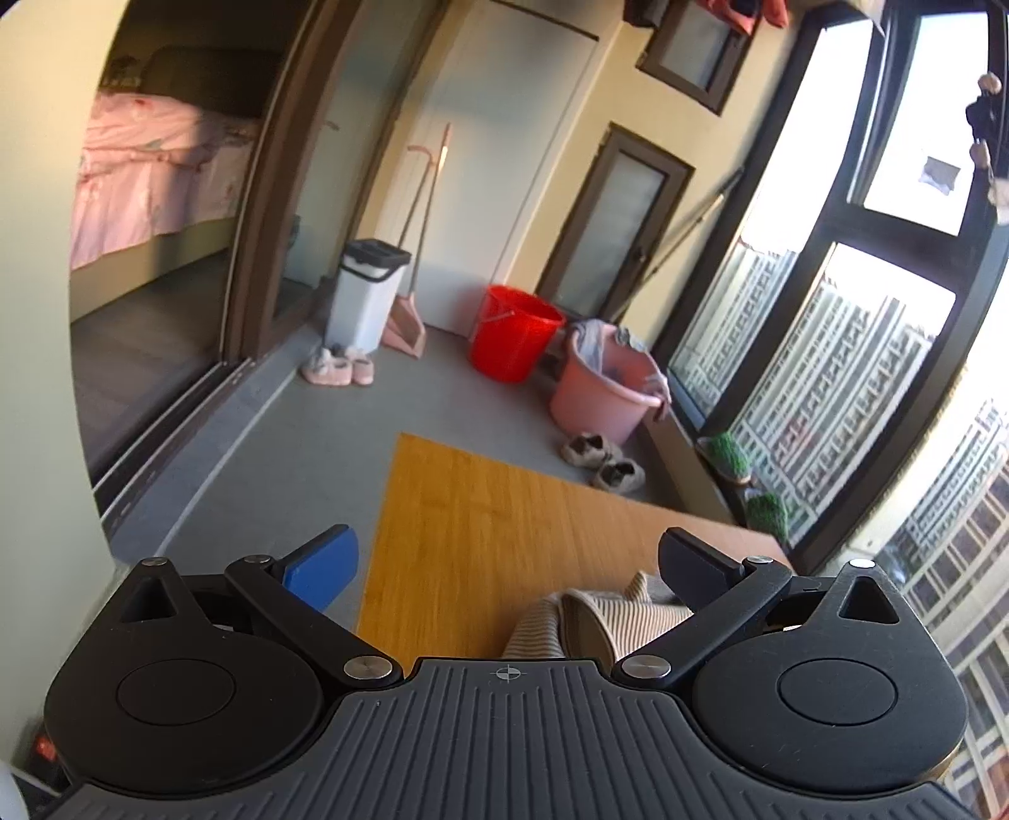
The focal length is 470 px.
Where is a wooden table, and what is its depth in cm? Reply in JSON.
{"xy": [480, 530], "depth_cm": 39.8}
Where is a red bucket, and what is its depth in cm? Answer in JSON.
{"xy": [514, 340], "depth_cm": 179.5}
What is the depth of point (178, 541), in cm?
73.6
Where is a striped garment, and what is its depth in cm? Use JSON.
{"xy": [586, 621], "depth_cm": 29.3}
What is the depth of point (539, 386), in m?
1.995
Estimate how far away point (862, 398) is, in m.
1.000
